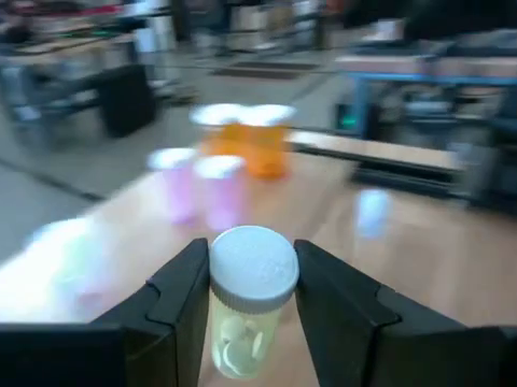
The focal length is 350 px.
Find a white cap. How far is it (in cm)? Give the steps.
Position in the image: (252, 256)
Edge pixels: (254, 226), (254, 313)
Size in pixels = 313 − 226 = 87 px
True size ≈ 2.6 cm
Depth = focal length × true size / size in pixels = 350 × 2.6 / 87 = 10.5 cm
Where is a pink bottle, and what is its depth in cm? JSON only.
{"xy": [219, 168], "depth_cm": 25.8}
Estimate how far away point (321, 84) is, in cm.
404.1
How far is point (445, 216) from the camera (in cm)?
50.6
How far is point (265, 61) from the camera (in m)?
5.303
